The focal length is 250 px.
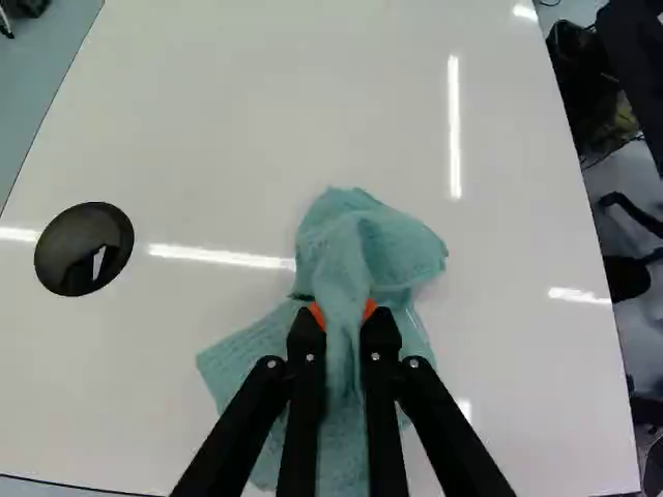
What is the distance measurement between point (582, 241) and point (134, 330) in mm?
435

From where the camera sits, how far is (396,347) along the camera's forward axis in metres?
0.127

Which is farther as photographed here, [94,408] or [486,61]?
[486,61]

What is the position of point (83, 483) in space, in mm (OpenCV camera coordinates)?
(-195, 170, 173)

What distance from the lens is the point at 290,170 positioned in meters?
0.253

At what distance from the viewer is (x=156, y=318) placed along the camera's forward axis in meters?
0.208

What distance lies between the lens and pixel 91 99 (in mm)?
262

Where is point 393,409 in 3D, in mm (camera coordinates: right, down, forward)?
(21, 63, 102)

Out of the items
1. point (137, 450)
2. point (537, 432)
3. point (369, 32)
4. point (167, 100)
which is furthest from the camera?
point (369, 32)

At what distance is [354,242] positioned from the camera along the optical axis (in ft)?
0.519

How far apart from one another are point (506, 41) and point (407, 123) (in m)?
0.210

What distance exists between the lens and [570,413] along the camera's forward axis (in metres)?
0.208

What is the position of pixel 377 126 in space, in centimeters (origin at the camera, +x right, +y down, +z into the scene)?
(4.0, -14.6, 27.4)

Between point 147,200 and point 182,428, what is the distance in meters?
0.203

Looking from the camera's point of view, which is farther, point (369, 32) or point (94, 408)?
point (369, 32)

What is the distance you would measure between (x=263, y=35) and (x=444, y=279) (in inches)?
14.08

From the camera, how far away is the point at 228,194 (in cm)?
24.2

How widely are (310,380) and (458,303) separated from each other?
0.167 m

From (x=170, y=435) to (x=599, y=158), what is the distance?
194.1cm

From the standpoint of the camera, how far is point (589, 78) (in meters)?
0.878

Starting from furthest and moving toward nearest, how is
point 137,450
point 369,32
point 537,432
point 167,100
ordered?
point 369,32 > point 167,100 > point 537,432 > point 137,450

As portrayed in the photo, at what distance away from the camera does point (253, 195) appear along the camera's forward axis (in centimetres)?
24.3

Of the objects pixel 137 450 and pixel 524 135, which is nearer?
pixel 137 450
